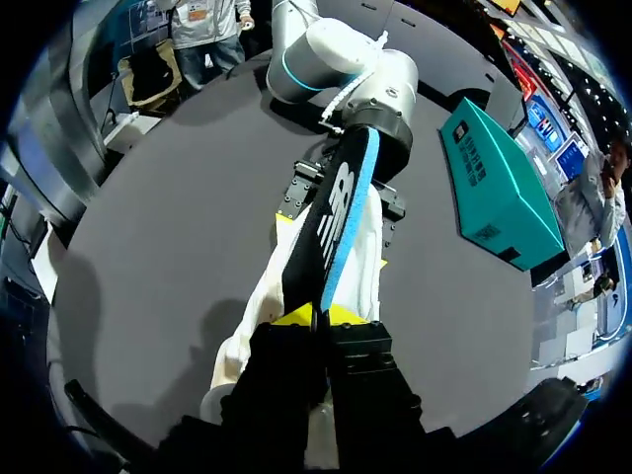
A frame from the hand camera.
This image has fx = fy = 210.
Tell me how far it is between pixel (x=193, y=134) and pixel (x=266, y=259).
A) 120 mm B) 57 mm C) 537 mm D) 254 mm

D) 254 mm

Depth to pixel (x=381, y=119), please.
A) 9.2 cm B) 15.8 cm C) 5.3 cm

B) 15.8 cm

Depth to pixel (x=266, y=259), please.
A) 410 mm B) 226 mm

B) 226 mm

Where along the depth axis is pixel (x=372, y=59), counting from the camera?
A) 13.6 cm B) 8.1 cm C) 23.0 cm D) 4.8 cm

C) 23.0 cm

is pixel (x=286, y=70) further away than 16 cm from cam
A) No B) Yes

B) Yes

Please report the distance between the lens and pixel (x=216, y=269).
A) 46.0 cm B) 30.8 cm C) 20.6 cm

C) 20.6 cm

